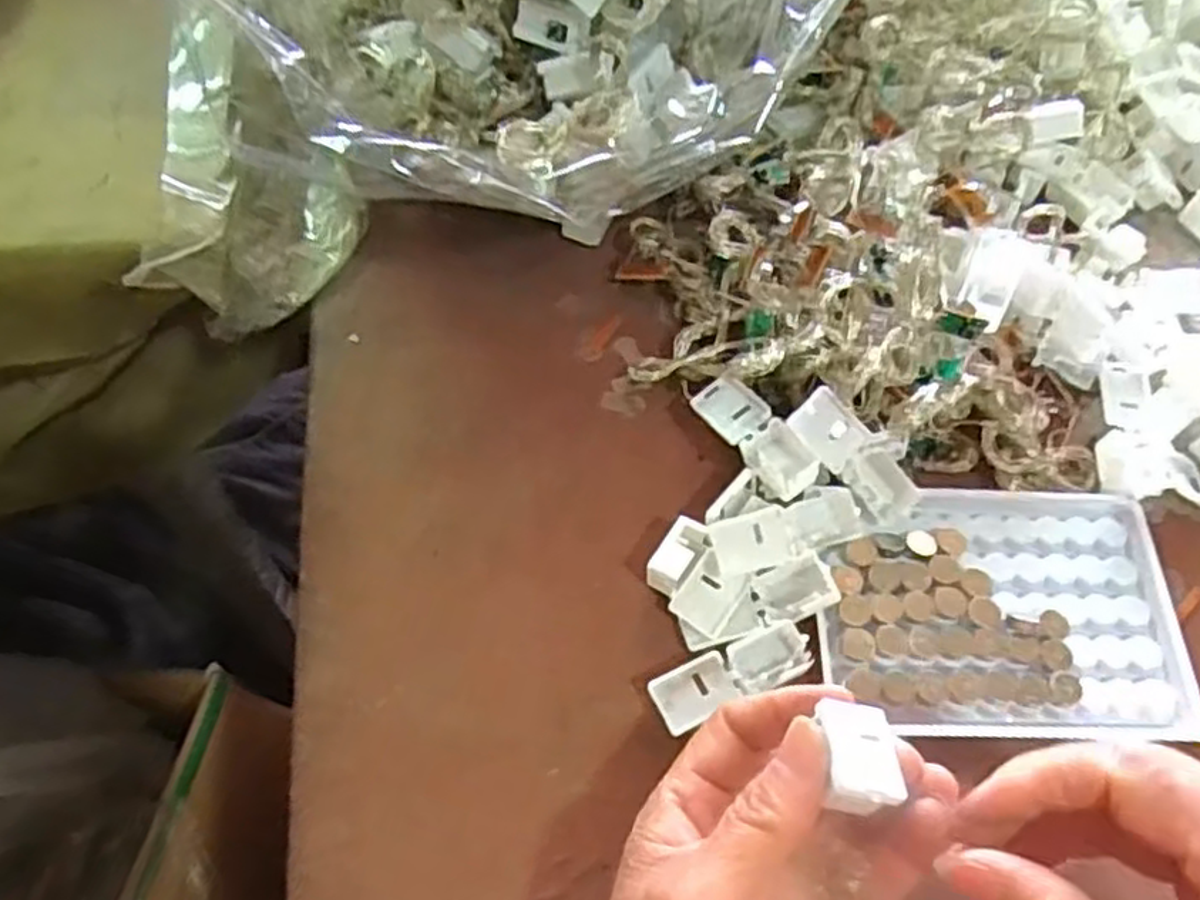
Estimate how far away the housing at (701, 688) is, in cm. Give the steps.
Edge pixels: (658, 712), (732, 672)
Actual size ~ 2.8 cm
Size in pixels = sqrt((732 - 658)**2 + (712 - 672)**2) = 84 px
Focal length ~ 910 px
Depth = focal length * actual size / size in pixels = 910 * 2.8 / 84 = 30.3 cm
